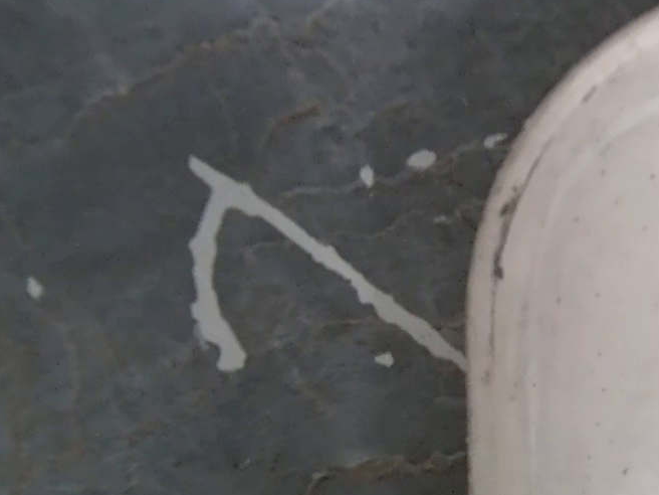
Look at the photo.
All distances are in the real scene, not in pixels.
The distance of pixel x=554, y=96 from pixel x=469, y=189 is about 15mm.
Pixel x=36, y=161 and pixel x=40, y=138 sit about 3mm from each other.
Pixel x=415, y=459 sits 92mm from the camera.
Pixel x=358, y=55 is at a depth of 90mm.
